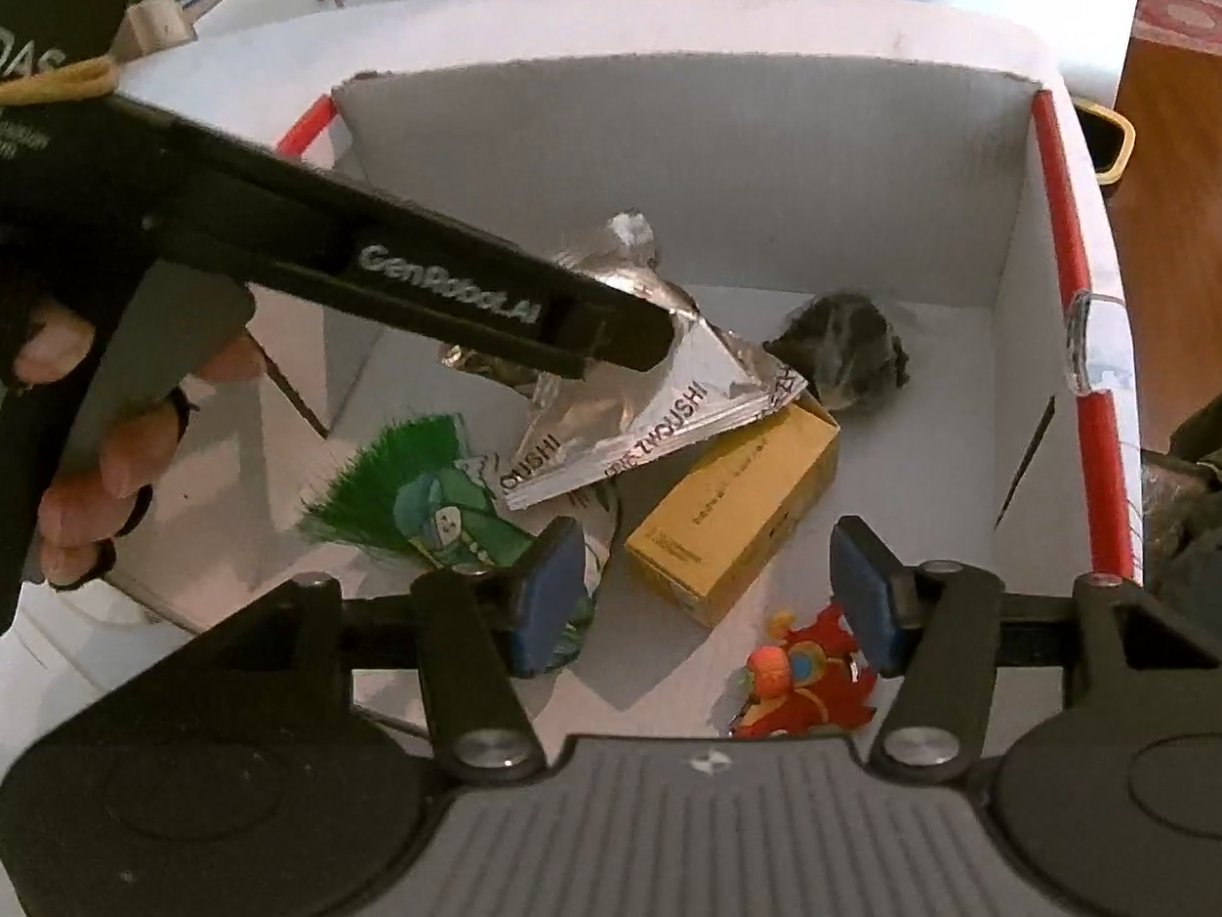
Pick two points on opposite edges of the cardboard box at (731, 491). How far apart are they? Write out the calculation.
Physical span ≈ 3.7 cm
Edge pixels: (697, 461), (785, 539)
Apparent span = √((785 - 697)² + (539 - 461)²) = 118 px
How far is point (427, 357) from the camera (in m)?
0.307
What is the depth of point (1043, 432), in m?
0.175
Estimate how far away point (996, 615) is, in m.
0.080
